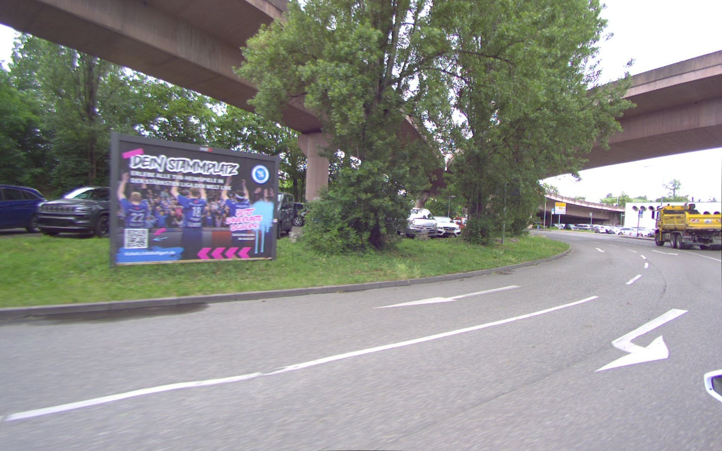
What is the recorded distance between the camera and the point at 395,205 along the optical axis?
11621 mm

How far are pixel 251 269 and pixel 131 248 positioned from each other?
2.63 meters

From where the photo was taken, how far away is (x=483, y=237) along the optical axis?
1904cm

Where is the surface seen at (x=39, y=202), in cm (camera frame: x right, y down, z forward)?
(-946, -73, 1080)

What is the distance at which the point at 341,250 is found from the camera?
39.3 ft

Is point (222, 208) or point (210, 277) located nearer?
point (210, 277)

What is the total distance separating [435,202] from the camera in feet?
171

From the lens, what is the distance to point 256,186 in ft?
32.3

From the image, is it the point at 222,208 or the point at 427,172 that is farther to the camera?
the point at 427,172

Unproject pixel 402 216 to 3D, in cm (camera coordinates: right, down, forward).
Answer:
(124, -36, 1200)

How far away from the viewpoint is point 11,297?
583 centimetres

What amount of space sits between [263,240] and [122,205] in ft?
10.8

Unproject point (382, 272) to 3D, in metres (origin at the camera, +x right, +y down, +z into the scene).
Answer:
(0.52, 1.16, 10.04)

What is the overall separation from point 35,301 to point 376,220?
9112 millimetres

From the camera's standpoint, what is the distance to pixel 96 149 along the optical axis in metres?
27.5

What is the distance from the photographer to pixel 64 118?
25351mm

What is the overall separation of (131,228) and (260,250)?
10.0 feet

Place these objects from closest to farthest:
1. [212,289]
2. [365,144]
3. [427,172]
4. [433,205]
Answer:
[212,289] < [365,144] < [427,172] < [433,205]

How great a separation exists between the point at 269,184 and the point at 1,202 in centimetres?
814

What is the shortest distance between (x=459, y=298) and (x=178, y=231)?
6.56 m

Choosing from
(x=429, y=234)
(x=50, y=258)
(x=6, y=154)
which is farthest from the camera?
(x=6, y=154)

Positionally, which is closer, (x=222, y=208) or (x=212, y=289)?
(x=212, y=289)

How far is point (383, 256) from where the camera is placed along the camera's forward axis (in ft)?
39.8
